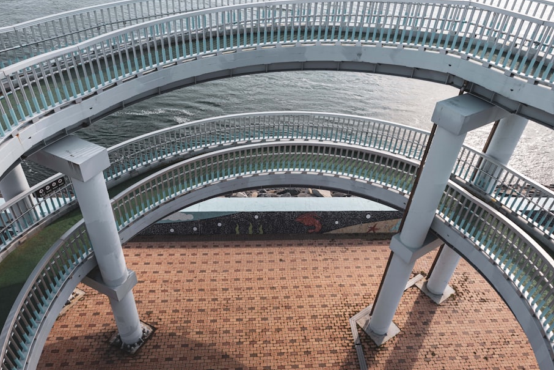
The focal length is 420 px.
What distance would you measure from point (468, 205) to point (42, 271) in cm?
1275

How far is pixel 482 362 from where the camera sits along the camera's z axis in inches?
609

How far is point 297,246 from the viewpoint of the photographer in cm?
1988

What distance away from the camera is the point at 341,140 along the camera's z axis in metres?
17.1

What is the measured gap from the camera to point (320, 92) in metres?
36.9

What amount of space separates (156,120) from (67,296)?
23.3 meters

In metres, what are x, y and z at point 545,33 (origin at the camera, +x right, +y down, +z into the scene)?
(5.97, -3.37, 9.22)

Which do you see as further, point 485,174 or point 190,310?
point 190,310

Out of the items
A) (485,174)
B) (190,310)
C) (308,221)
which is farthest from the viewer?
(308,221)

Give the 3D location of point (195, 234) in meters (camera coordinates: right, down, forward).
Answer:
(-3.87, 2.34, 20.06)

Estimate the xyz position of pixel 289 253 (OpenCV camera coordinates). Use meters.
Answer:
(0.60, 3.16, 19.46)

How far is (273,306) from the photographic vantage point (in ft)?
56.0

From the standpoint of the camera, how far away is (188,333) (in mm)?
15949

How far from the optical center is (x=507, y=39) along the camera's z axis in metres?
10.2

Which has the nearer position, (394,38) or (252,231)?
(394,38)

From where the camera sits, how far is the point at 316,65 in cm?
1284

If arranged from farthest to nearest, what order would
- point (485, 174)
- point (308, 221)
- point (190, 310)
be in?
point (308, 221) → point (190, 310) → point (485, 174)

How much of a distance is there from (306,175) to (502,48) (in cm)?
790

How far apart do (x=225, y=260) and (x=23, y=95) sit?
1220 cm

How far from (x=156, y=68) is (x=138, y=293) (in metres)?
10.3

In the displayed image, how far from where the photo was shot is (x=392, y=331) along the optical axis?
16389mm

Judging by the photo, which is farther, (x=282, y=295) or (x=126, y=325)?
(x=282, y=295)

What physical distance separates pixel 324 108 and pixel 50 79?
26.0 m
